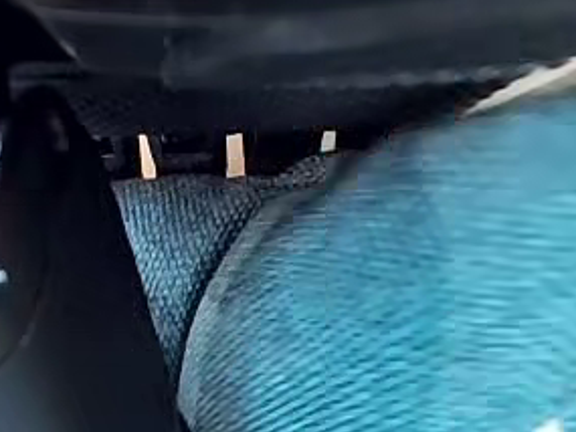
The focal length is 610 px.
the spot at pixel (433, 418) depth: 3 inches
Distance (the spot at pixel (308, 204), the spot at pixel (556, 170)): 1 inch
the spot at pixel (556, 170) depth: 3 inches
real distance the spot at pixel (455, 176) to the spot at pixel (433, 418): 1 inch
the spot at pixel (455, 176) distance from viewpoint: 3 inches
camera range to the spot at pixel (249, 404): 3 inches
